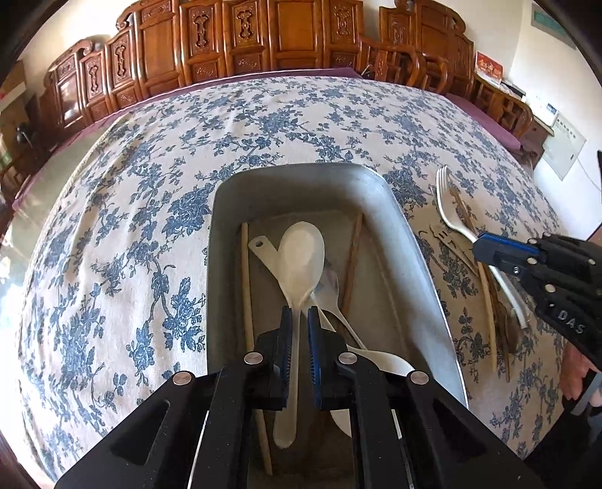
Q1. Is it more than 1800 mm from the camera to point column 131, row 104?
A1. Nope

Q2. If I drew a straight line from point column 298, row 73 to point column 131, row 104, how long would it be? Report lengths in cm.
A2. 92.5

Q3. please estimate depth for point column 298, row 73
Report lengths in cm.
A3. 82.0

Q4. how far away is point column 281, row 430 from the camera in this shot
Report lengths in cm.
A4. 10.7

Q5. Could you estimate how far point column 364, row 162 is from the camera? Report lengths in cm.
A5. 25.5

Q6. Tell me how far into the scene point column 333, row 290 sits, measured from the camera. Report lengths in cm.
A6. 15.9

